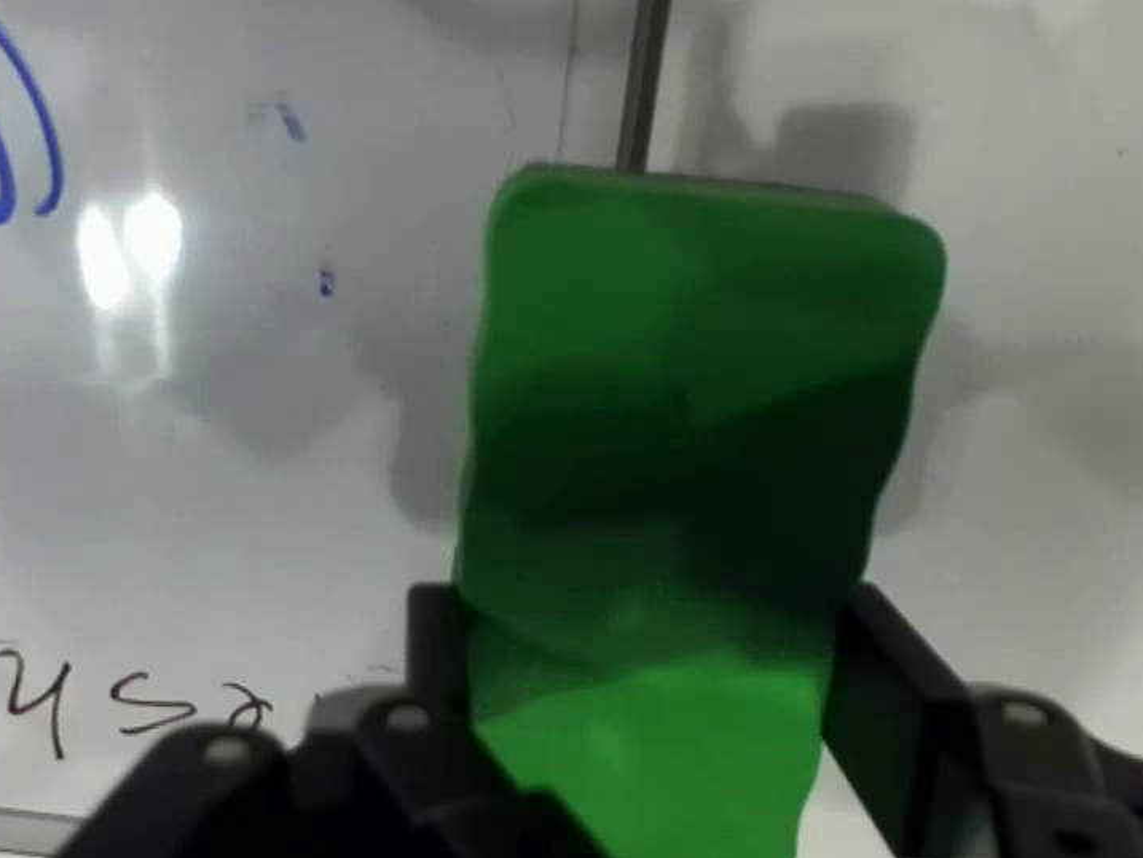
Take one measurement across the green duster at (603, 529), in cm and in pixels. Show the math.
True span ≈ 5.3 cm
Endpoints: (461, 513), (867, 560)
Span in pixels = sqrt((867 - 461)^2 + (560 - 513)^2) = 409 px
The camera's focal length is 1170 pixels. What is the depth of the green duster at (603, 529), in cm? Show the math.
Depth = focal length * true span / span in pixels = 1170 * 5.3 / 409 = 15.2 cm
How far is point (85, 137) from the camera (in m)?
0.23
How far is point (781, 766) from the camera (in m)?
0.17
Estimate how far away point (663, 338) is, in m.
0.14
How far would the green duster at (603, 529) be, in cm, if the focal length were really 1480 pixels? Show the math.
Depth = focal length * true span / span in pixels = 1480 * 5.3 / 409 = 19.2 cm
